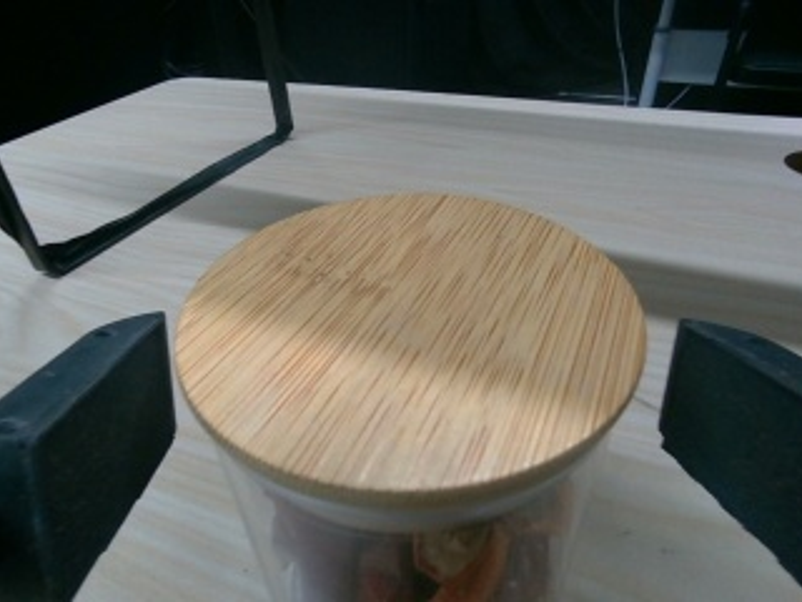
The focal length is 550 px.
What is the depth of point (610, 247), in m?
0.246
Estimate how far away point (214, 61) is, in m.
1.461
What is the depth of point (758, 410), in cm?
7.3
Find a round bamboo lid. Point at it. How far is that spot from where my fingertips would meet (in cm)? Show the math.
Where the fingertips would meet: at (407, 332), depth ≈ 11.2 cm
Round bamboo lid: at (412, 344), depth ≈ 7.3 cm
Ahead = object depth - fingertip depth = 7.3 - 11.2 = -3.9 cm
Right of the fingertips ≈ -0.3 cm
Down from the fingertips ≈ -0.1 cm
Straight-line distance = sqrt(ahead^2 + right^2 + down^2) = sqrt((-3.9)^2 + (-0.3)^2 + (-0.1)^2) = 3.9 cm
